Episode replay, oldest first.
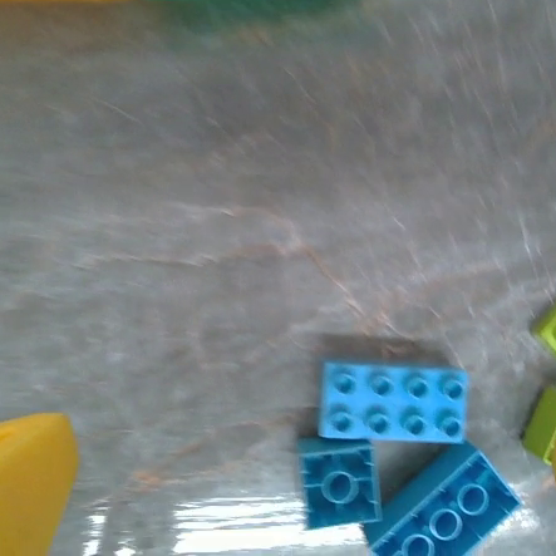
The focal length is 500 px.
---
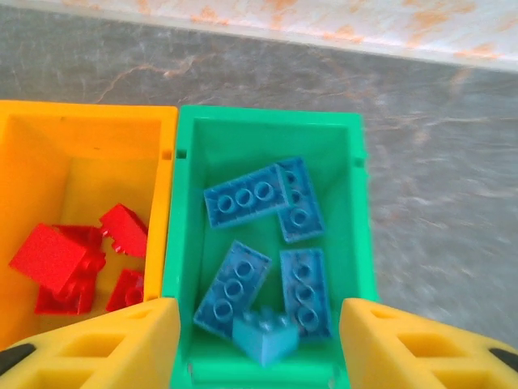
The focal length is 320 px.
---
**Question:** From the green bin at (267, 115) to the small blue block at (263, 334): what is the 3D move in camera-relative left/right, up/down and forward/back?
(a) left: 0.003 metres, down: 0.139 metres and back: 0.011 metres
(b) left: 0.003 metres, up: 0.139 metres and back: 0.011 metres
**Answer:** a

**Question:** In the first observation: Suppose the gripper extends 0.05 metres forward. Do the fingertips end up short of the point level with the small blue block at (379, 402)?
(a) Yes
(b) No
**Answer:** a

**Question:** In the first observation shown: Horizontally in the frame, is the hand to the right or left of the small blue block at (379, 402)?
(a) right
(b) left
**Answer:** b

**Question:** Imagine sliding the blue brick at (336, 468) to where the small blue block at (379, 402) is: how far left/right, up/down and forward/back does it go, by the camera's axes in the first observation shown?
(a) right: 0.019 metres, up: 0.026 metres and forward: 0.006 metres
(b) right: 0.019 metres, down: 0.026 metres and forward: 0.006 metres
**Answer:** a

